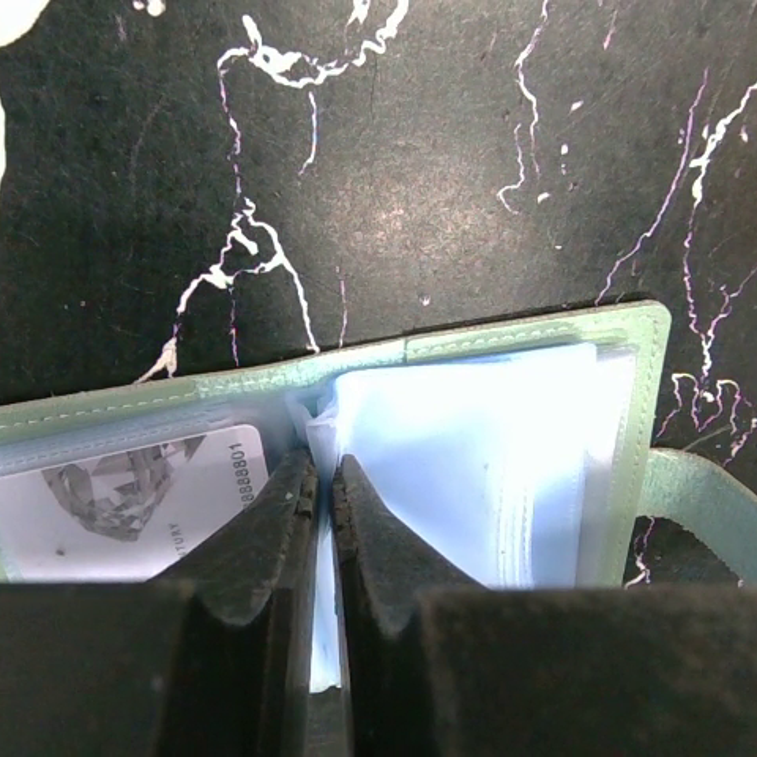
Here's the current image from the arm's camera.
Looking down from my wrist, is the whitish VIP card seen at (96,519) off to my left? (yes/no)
yes
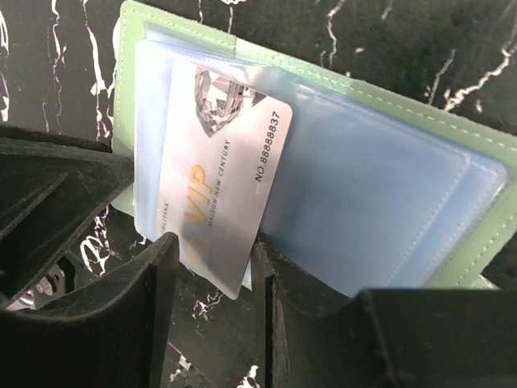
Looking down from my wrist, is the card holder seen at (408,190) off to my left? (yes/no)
no
